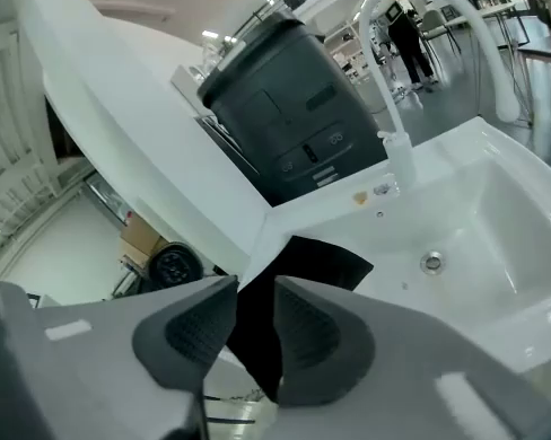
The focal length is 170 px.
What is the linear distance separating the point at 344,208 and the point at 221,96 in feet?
2.09

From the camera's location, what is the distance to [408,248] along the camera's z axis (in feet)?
1.31

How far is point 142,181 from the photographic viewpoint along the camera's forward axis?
1.371ft

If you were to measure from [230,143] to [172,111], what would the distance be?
2.153 ft

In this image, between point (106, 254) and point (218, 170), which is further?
point (106, 254)

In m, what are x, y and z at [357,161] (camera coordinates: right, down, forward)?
(0.347, -0.234, 0.660)

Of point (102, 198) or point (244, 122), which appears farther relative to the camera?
point (102, 198)

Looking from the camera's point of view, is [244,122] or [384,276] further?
[244,122]

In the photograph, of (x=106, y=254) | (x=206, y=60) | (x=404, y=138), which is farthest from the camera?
(x=106, y=254)

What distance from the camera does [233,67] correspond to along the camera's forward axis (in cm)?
46.3

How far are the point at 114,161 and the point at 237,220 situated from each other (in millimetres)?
459

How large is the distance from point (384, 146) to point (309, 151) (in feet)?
1.25

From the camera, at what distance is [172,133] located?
15.86 inches

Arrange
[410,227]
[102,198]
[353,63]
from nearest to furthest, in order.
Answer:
[410,227]
[102,198]
[353,63]

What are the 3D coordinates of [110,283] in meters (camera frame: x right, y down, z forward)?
(-2.421, 1.058, 1.850)

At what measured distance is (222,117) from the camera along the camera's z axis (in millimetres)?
652

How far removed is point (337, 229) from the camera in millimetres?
462

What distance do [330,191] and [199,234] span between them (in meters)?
0.44

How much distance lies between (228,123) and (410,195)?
0.72 meters

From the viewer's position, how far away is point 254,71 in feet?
1.61

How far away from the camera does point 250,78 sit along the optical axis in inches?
20.06

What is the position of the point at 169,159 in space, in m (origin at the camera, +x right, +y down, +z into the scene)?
(-0.281, -0.157, 0.386)

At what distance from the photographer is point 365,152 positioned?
63.2 centimetres
